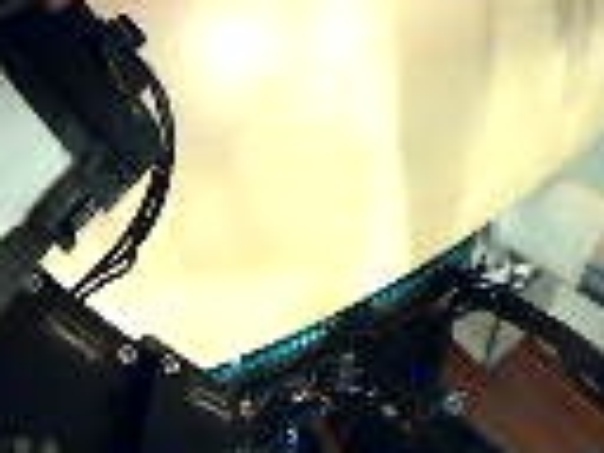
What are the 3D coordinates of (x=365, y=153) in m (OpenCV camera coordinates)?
(0.035, -0.038, 0.190)

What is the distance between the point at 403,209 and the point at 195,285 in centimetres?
13.5

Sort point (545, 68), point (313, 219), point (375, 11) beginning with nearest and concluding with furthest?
point (375, 11)
point (313, 219)
point (545, 68)

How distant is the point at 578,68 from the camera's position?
0.265 m

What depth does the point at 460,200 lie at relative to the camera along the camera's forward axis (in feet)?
0.855

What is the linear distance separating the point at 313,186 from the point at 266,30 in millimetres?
84

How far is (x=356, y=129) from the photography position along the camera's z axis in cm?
17.8

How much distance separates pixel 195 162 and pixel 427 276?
0.317m

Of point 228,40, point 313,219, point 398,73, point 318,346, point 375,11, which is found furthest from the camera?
point 318,346

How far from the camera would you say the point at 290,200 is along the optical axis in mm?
184

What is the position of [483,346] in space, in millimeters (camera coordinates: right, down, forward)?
(637, 455, 1223)

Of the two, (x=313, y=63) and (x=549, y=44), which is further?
(x=549, y=44)

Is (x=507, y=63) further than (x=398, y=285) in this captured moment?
No

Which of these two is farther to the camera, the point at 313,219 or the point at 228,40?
the point at 313,219

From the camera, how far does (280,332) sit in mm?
245

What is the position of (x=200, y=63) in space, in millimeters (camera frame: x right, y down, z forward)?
(-39, -62, 125)

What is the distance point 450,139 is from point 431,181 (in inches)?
1.20

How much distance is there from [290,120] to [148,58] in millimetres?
69

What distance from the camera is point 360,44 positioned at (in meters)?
0.152

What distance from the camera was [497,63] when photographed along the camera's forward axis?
8.07 inches

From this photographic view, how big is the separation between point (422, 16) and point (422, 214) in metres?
0.132

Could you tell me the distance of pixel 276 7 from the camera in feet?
0.408

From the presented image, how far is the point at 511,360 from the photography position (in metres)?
1.484
